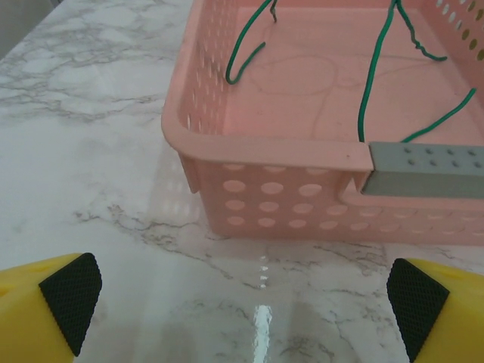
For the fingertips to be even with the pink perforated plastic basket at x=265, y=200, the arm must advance 3 cm.
